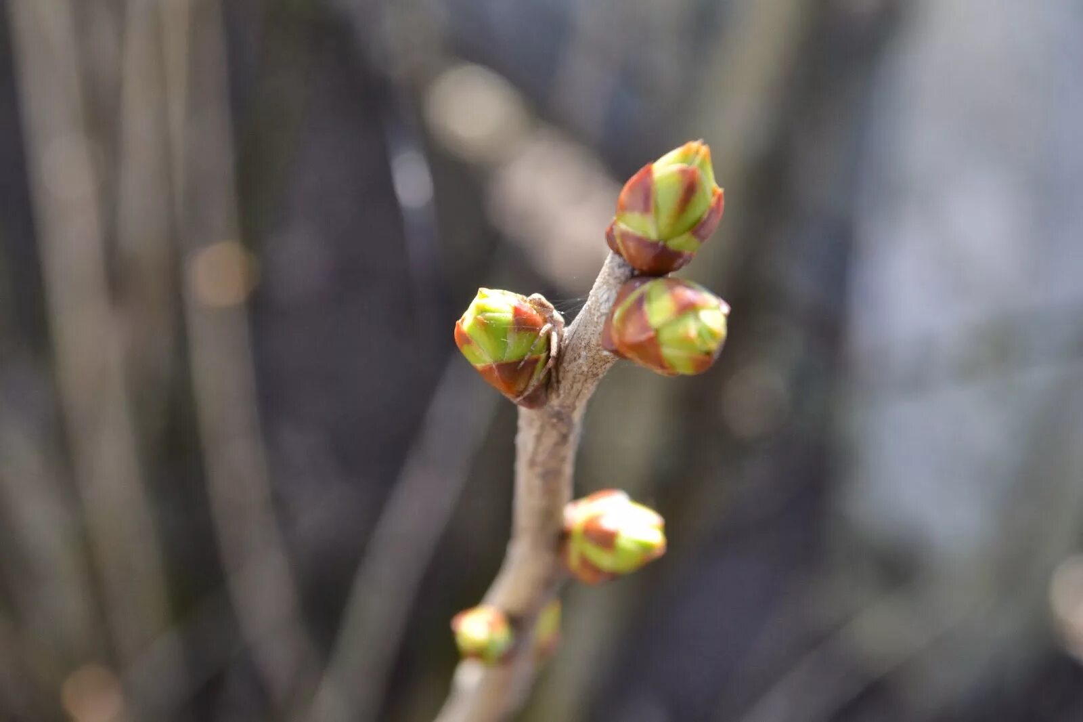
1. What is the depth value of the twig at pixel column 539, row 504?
Around 6.1cm.
